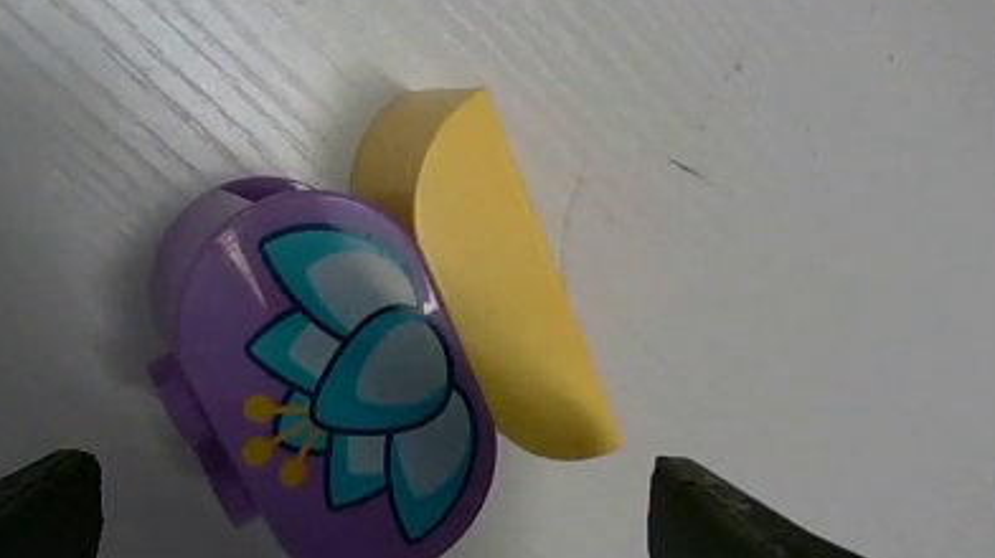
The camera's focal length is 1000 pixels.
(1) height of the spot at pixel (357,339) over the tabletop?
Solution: 3.2cm
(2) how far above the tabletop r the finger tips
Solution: 3.4cm
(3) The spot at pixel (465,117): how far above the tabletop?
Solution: 3.0cm
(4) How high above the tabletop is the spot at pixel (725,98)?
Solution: 0.0cm
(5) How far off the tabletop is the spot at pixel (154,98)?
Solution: 0.0cm
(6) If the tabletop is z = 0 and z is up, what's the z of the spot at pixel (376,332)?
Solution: 3.2cm
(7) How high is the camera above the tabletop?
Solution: 16.9cm
